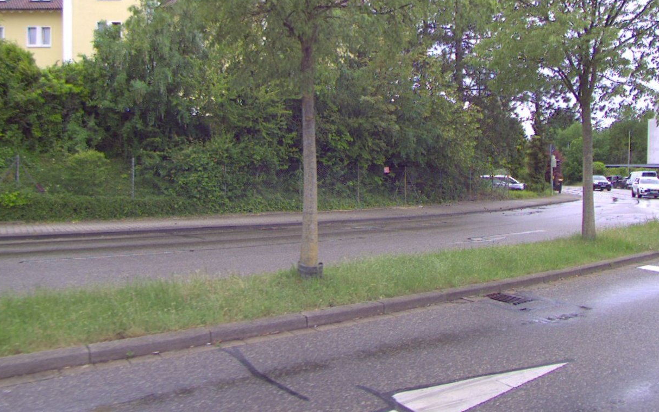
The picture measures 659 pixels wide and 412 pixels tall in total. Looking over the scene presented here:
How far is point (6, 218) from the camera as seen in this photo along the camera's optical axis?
13.1m

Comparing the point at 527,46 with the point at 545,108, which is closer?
the point at 527,46

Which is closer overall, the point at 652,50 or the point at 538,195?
the point at 652,50

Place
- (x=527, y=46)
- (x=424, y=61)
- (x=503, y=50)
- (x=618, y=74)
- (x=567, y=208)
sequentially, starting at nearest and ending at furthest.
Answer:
(x=527, y=46), (x=503, y=50), (x=618, y=74), (x=567, y=208), (x=424, y=61)

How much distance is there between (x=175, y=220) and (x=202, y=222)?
0.73 metres

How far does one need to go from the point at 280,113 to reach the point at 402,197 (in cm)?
771

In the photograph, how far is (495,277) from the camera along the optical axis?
23.7ft

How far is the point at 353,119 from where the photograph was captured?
20272 millimetres

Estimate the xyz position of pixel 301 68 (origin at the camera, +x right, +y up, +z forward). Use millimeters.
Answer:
(-329, 1514, 6033)

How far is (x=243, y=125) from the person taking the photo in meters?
19.0

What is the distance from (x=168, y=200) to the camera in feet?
51.5

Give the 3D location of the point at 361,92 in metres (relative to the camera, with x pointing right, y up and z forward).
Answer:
(1.14, 4.03, 19.56)

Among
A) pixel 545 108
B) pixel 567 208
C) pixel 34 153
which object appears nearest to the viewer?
pixel 34 153

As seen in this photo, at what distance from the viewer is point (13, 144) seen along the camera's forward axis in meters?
14.9

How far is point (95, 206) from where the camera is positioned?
567 inches

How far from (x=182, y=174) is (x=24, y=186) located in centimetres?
436

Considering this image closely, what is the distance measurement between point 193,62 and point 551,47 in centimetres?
1045

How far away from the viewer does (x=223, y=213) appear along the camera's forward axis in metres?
16.5

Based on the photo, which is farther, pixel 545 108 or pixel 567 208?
pixel 545 108

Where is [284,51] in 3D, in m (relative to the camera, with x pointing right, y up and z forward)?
(-0.60, 1.97, 6.99)

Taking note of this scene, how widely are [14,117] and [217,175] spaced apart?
6250mm

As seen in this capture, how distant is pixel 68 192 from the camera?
14.0m

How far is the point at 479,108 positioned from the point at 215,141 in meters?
14.5
